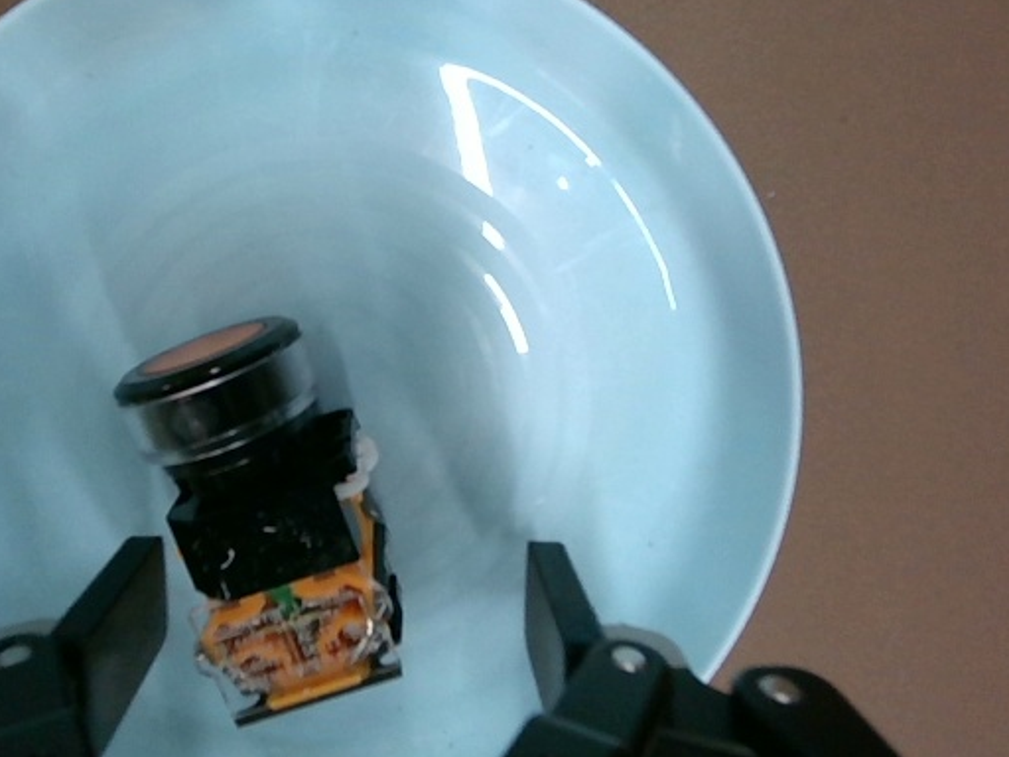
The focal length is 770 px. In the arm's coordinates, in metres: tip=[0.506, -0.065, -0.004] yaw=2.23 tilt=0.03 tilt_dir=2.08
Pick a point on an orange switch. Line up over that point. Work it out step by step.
Orange switch: pixel (261, 519)
Spot straight below the gripper: (352, 572)
Gap right in the image ≈ -0.014 m
Gap up in the image ≈ 0.025 m
Image right, in the arm's axes = (cos(yaw), sin(yaw)) = (cos(2.23), sin(2.23)) = (-0.612, 0.790)
Image up, in the arm's axes = (-sin(yaw), cos(yaw)) = (-0.790, -0.612)
Move = gap right × image right + gap up × image up = -0.014 × (-0.612, 0.790) + 0.025 × (-0.790, -0.612) = (-0.011, -0.026) m
Goal = tip + move = (0.506, -0.065) + (-0.011, -0.026) = (0.495, -0.091) m
Distance to move = √((-0.011)² + (-0.026)²) = 0.028 m
Lined up before the move (within 0.02 m)? 0.028 ≥ 0.02, so no
